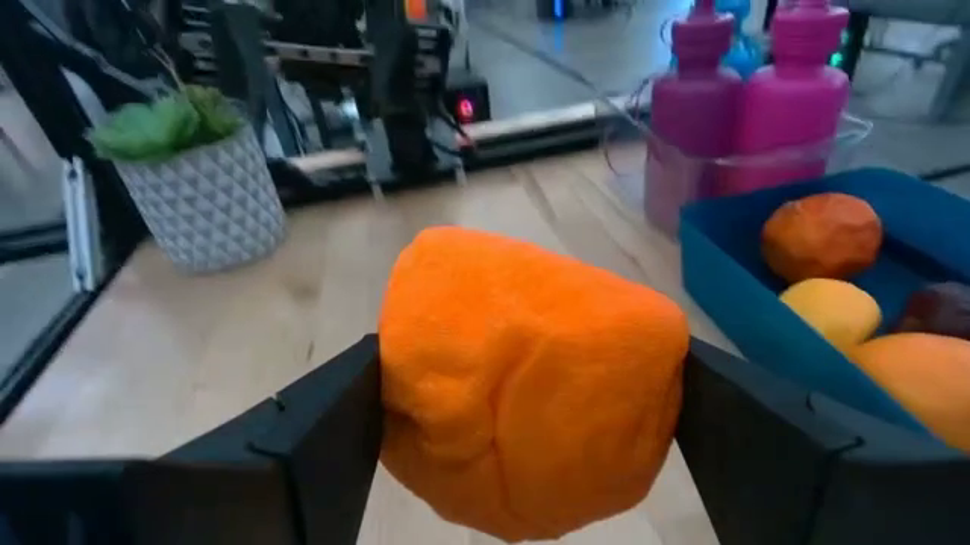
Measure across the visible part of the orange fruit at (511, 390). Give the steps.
Physical size ≈ 5.7 cm
Endpoints: (381, 355), (672, 434)
Apparent size = sqrt((672 - 381)^2 + (434 - 355)^2) = 302 px
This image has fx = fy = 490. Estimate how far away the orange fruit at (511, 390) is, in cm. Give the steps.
Depth = focal length * physical size / apparent size = 490 * 5.7 / 302 = 9.2 cm
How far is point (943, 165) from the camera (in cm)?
214.9
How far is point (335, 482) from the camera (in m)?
0.07
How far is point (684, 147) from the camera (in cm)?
41.8
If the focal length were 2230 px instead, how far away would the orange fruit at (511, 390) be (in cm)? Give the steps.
Depth = focal length * physical size / apparent size = 2230 * 5.7 / 302 = 42.1 cm
